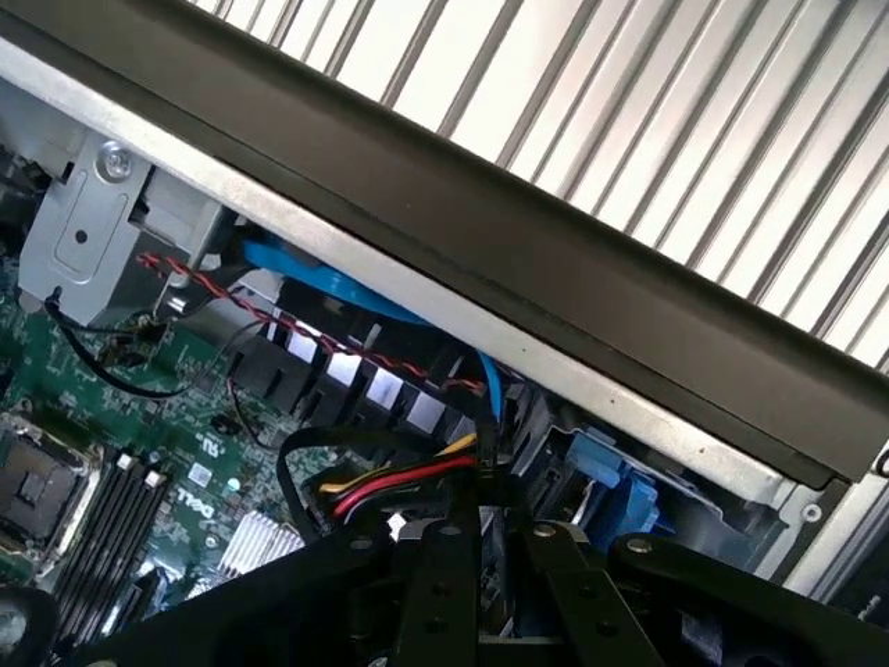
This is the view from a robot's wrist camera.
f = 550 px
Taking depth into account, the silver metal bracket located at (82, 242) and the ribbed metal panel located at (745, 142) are 34.5 cm apart.
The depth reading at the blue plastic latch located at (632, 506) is 19.0 cm.
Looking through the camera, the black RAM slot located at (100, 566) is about 35.1 cm away.
